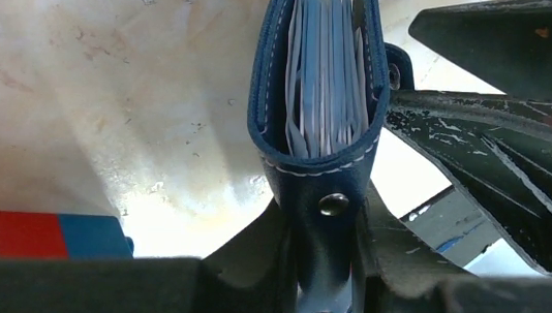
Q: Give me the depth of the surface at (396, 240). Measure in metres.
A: 0.090 metres
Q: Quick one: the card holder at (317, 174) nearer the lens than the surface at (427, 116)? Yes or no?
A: yes
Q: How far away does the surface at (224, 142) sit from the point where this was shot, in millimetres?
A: 165 millimetres
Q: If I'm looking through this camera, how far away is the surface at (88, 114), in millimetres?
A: 133 millimetres
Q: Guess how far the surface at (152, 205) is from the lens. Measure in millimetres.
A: 165 millimetres
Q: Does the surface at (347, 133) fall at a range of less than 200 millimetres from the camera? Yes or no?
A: yes
